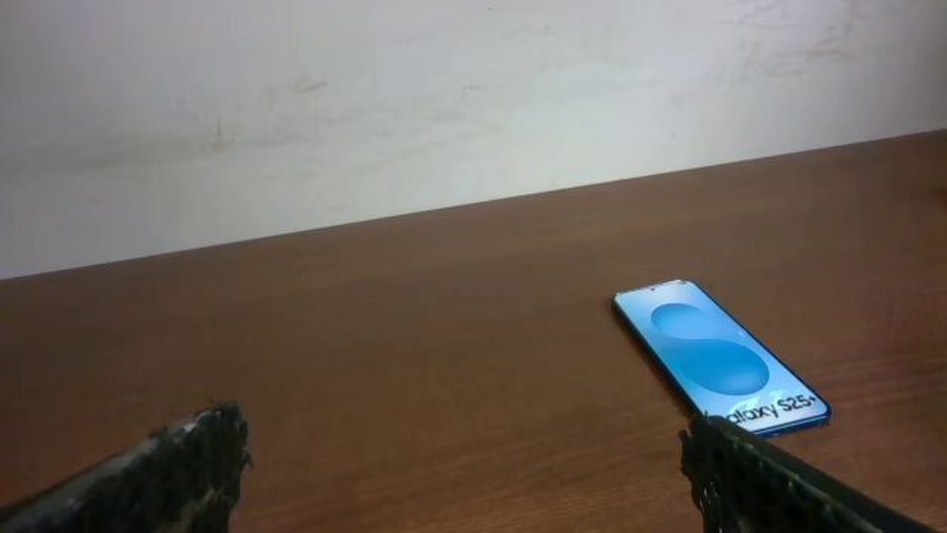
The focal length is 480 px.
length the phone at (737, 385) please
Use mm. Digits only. 158
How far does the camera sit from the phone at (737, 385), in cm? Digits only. 31.3
